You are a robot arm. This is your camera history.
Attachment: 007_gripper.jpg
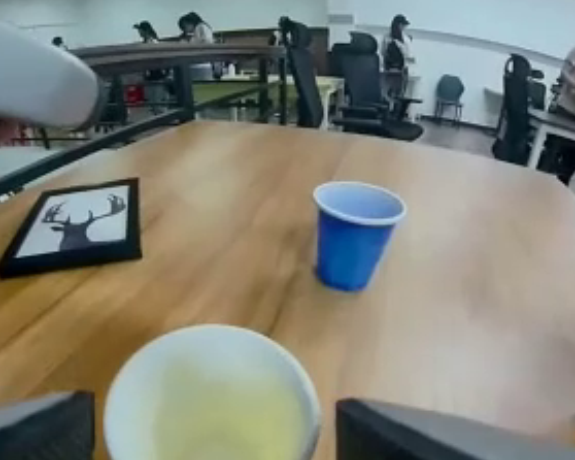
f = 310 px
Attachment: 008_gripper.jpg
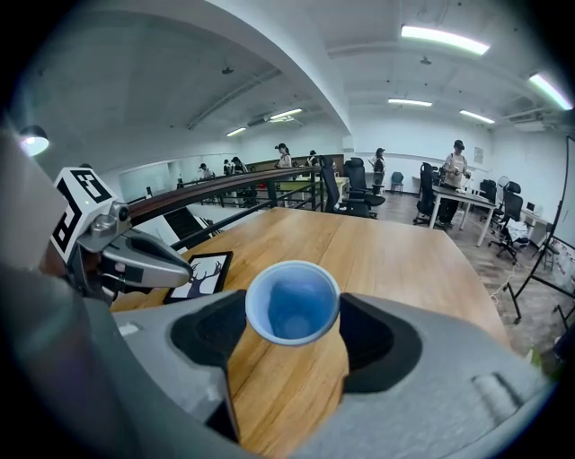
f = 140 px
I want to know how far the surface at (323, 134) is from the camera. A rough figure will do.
~468 centimetres

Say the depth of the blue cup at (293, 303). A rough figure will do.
~11 centimetres

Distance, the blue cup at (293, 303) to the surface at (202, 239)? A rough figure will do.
~68 centimetres

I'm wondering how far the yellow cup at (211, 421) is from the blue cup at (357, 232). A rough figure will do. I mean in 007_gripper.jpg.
~17 centimetres

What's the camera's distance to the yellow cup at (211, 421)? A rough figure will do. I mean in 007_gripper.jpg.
~10 centimetres

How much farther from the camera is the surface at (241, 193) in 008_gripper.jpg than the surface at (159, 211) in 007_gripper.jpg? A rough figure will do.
317 centimetres

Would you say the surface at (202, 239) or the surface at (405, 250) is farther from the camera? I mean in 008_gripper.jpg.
the surface at (202, 239)

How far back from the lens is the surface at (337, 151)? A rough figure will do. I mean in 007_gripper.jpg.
~66 centimetres

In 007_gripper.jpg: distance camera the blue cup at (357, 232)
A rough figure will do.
~24 centimetres

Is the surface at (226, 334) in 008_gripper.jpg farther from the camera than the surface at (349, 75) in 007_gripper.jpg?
no

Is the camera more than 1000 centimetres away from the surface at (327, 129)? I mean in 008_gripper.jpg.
no

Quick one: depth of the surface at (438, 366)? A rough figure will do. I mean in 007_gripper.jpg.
~21 centimetres

